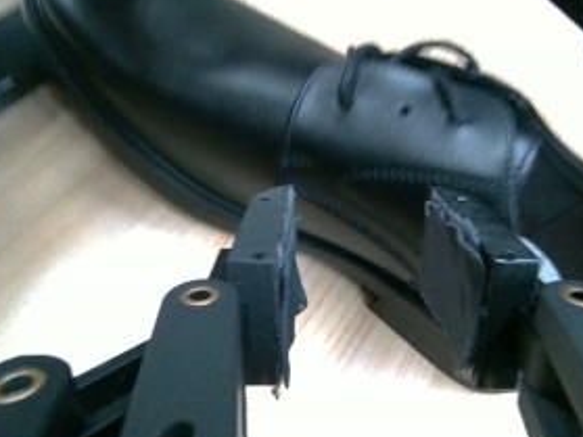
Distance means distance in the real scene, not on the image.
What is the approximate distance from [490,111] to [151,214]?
0.450 feet

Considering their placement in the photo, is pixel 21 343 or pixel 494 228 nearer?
pixel 494 228

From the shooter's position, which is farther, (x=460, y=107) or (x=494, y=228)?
(x=460, y=107)

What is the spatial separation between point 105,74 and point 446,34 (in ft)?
0.811

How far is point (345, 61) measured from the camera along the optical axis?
0.160 metres

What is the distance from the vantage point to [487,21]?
348mm

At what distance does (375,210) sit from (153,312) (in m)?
0.095

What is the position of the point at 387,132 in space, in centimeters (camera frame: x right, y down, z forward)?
(3.2, -2.8, 14.8)

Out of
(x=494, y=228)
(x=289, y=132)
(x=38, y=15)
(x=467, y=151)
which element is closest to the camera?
(x=494, y=228)

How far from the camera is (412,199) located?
0.139 m

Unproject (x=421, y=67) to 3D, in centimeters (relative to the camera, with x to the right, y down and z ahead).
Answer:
(4.4, -5.1, 15.2)

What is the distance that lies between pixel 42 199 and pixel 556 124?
13.13 inches

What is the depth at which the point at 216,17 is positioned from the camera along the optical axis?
173mm

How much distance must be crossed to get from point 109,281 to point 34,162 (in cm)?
5.8

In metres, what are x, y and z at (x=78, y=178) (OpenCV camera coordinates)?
(-0.087, -0.016, 0.190)

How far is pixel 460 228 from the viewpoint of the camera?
0.297 feet

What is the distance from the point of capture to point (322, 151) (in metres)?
0.154

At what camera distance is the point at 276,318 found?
7.7 cm

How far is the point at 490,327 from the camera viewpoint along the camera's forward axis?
3.11 inches

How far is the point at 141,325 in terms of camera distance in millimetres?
176

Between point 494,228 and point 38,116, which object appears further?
point 38,116

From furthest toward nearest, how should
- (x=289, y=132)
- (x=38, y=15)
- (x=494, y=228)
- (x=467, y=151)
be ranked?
1. (x=38, y=15)
2. (x=289, y=132)
3. (x=467, y=151)
4. (x=494, y=228)

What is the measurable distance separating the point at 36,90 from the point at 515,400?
0.263 metres
